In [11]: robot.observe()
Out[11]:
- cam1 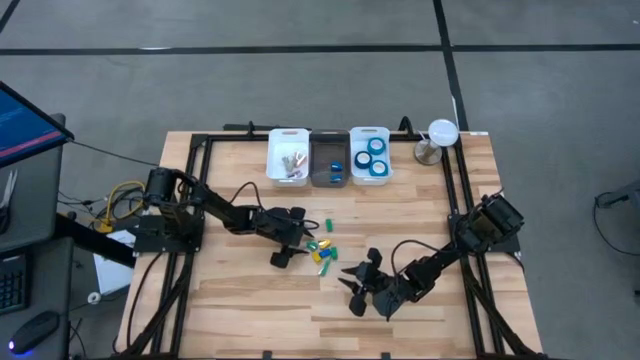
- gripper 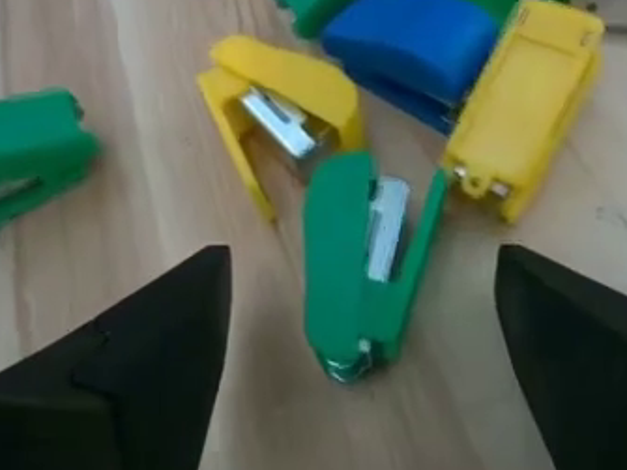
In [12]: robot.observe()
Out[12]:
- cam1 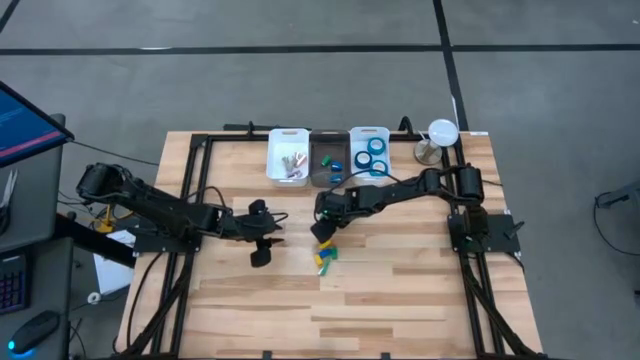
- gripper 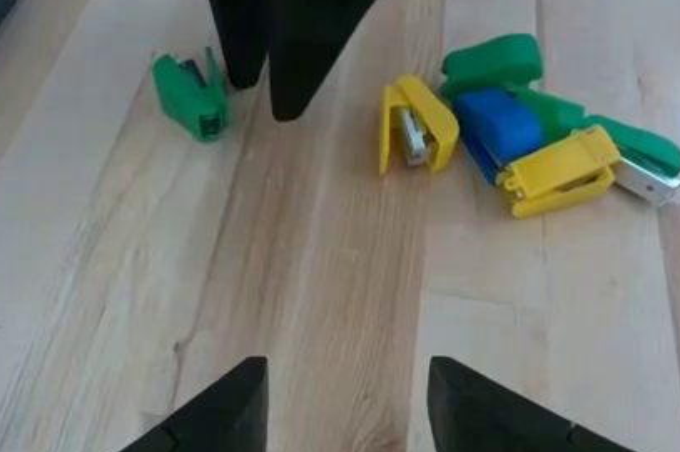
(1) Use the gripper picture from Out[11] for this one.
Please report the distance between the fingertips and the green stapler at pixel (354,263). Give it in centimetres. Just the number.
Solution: 0.8
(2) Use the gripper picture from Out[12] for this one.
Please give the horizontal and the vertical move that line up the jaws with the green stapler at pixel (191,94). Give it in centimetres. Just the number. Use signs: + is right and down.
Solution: [-5.6, -5.4]
